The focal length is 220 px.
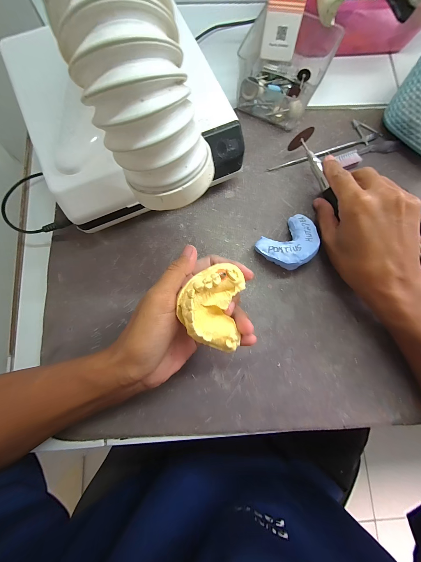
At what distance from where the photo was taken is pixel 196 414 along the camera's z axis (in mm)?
231

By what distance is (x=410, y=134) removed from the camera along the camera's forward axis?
26.4 cm

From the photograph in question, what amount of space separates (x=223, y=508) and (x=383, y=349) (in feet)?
0.797

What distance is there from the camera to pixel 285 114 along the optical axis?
0.284 meters

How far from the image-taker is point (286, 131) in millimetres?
292

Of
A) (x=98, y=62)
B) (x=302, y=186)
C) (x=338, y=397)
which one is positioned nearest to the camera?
(x=98, y=62)

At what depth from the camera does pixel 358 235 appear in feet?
0.660

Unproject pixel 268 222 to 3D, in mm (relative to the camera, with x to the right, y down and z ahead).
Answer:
(71, -72, 269)

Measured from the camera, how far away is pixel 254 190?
0.901 feet

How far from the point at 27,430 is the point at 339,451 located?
0.538 m

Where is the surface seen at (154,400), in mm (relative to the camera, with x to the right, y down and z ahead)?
(-60, 127, 231)

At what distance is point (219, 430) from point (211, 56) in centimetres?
46.4

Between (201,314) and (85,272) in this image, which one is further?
(85,272)

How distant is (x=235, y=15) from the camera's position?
0.267m

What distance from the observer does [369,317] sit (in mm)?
249

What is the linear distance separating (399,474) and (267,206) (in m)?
1.174

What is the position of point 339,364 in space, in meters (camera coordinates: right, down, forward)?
(0.143, 0.092, 0.242)

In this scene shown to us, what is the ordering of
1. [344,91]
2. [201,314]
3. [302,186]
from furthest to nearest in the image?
[344,91] > [302,186] > [201,314]

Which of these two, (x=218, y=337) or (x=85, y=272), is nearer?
(x=218, y=337)

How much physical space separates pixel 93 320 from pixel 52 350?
5.2cm

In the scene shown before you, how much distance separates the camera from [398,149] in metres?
0.281

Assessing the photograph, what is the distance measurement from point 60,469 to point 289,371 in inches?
28.16

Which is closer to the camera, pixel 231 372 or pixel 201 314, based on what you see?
pixel 201 314
